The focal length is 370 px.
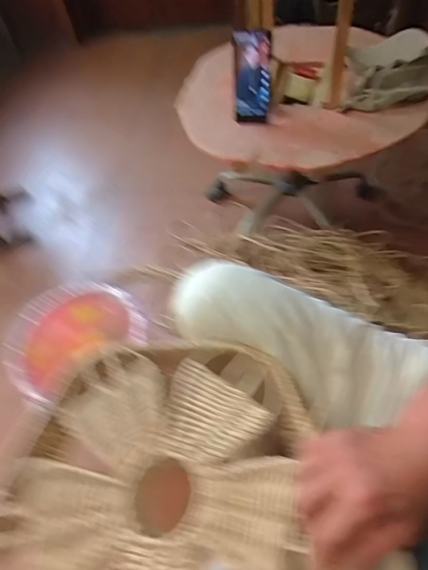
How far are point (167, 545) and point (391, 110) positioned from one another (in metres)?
0.835

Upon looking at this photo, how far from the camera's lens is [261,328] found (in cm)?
44.9

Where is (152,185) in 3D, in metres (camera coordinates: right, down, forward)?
(-0.189, -0.307, 1.150)

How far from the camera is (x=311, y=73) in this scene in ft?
2.795

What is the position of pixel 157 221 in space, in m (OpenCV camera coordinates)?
(-0.176, -0.199, 1.156)

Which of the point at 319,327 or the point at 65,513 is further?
the point at 319,327

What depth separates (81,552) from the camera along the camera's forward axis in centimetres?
35.0

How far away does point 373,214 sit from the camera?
44.59 inches

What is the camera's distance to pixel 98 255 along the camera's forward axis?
3.676 feet

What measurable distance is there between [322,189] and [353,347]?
2.531 feet

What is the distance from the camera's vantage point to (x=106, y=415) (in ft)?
1.380

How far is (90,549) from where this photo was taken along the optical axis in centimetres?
35.2

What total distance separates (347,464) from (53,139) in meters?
1.476

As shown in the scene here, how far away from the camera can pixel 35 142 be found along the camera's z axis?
141.5 cm

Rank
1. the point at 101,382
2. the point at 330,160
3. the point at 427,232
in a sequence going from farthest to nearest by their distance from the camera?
the point at 427,232 → the point at 330,160 → the point at 101,382

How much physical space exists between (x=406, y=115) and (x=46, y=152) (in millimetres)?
1240

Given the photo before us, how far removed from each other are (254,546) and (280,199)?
2.924ft

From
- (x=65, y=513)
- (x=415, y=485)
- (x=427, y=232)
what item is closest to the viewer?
(x=415, y=485)

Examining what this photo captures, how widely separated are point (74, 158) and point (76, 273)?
549mm

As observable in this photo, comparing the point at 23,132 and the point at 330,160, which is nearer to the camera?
the point at 330,160

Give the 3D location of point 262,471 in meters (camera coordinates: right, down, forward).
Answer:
(0.050, 0.194, 0.386)

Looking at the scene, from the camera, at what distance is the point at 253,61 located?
0.697 meters

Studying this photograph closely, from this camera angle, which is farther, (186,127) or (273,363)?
(186,127)
